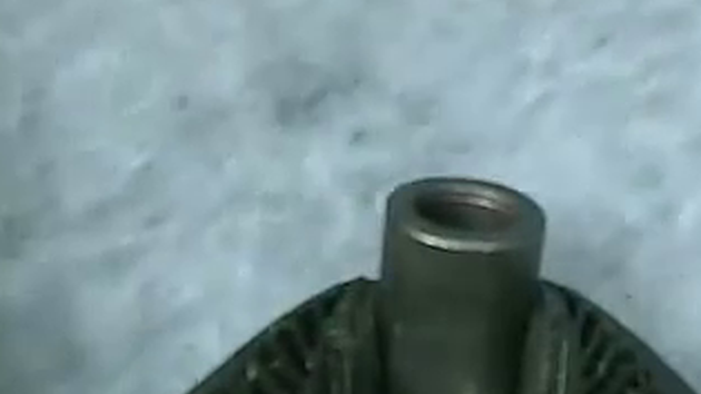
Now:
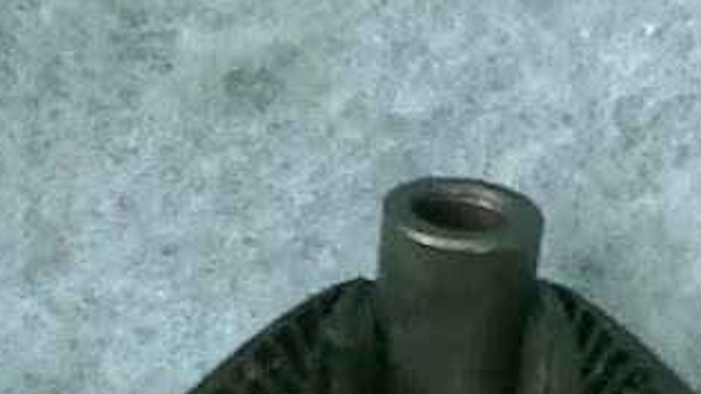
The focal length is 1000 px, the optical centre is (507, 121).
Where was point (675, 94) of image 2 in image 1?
out of view
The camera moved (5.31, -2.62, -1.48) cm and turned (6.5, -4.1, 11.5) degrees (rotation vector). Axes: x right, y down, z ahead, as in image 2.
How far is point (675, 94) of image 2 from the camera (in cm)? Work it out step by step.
Same point in image 1: out of view, so can't triangulate
Depth by eye ≈ 13.4 cm
